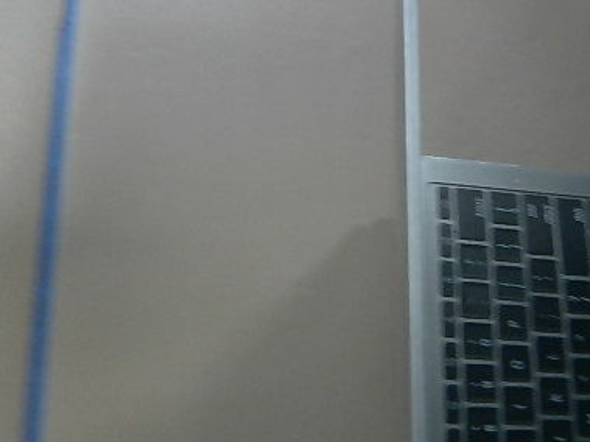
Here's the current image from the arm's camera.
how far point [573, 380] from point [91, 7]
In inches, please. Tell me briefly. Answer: They're about 13.3 in apart.
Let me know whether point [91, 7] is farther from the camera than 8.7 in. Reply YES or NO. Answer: YES.
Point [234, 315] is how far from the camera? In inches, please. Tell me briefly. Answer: The depth is 15.1 in.
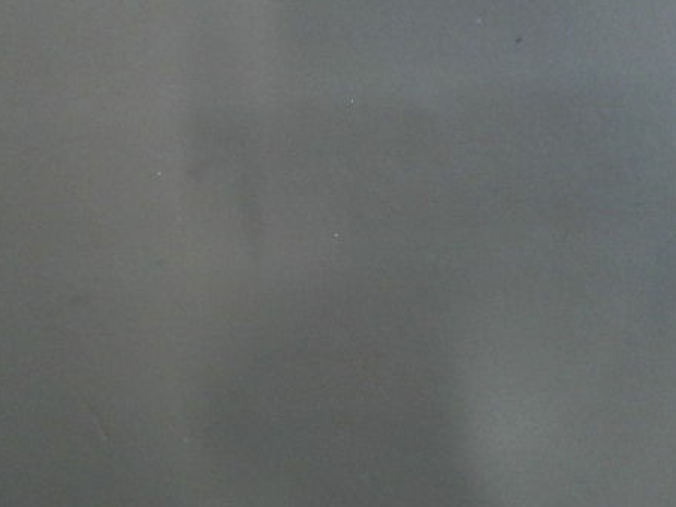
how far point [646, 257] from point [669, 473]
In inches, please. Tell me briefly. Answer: They're about 3.9 in apart.
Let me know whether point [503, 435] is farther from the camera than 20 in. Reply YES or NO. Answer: NO.
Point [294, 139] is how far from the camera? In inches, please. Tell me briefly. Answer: The depth is 13.2 in.
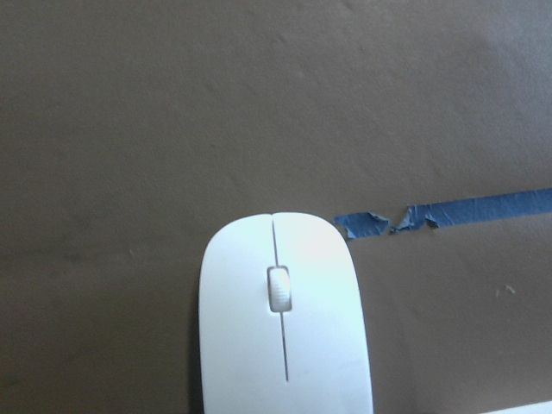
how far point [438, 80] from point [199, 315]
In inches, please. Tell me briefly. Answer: They're about 5.3 in apart.
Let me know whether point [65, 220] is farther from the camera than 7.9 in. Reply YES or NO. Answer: NO.
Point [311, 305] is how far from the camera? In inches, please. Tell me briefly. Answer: The depth is 5.7 in.
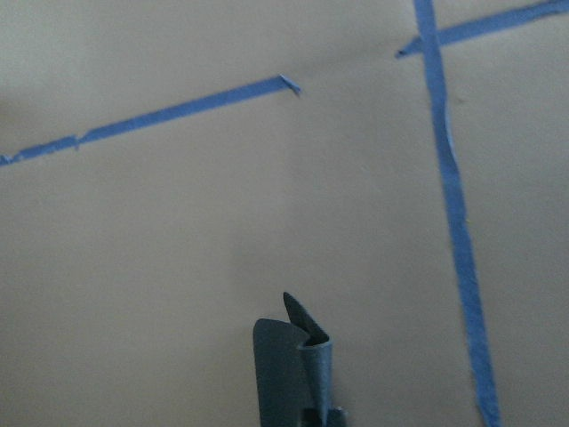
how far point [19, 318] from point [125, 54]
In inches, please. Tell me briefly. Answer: They're about 8.9 in apart.
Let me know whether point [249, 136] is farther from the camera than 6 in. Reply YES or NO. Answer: YES.
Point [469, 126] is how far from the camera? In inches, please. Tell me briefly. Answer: The depth is 8.7 in.
